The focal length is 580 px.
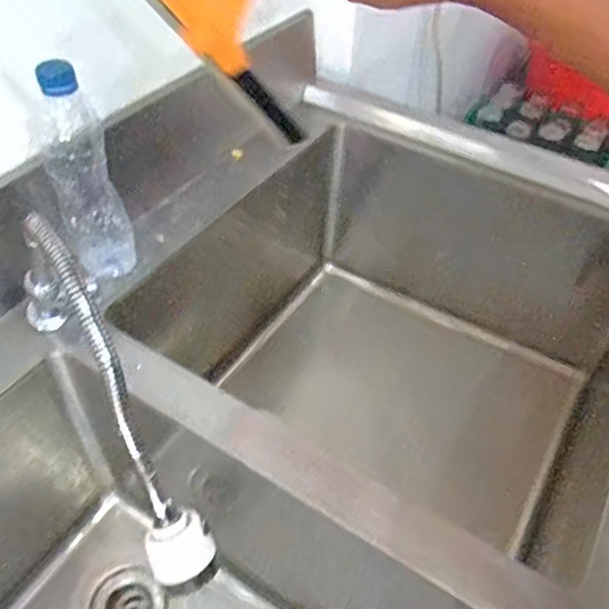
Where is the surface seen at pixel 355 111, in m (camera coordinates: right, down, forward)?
(0.080, -0.303, 0.915)

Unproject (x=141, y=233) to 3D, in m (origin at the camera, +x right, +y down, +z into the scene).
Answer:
(-0.191, -0.084, 0.681)

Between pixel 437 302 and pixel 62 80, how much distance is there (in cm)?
72.0

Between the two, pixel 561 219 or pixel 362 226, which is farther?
pixel 362 226

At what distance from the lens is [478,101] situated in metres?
1.548

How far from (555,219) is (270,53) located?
51.5 centimetres

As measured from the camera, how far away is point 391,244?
1.020m

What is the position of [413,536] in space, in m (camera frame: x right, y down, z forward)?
(0.086, 0.184, 0.461)

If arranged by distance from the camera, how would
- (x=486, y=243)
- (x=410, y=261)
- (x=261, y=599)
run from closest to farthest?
(x=261, y=599), (x=486, y=243), (x=410, y=261)

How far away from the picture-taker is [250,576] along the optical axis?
694 millimetres

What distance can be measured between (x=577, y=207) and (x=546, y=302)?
187 millimetres

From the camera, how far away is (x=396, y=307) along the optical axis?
105.1 centimetres

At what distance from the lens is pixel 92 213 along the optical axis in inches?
23.18

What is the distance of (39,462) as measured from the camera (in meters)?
0.725

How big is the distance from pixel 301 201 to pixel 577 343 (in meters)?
0.508

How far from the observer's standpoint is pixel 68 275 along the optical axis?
406mm

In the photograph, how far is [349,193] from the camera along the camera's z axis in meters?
0.979

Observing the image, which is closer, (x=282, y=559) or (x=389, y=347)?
(x=282, y=559)

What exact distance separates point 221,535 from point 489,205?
1.972 ft

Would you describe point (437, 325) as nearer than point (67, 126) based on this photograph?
No

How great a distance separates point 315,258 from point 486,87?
783 mm

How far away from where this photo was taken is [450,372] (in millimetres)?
991

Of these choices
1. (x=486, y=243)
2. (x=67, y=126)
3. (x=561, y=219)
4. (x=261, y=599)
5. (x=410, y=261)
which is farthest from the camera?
(x=410, y=261)
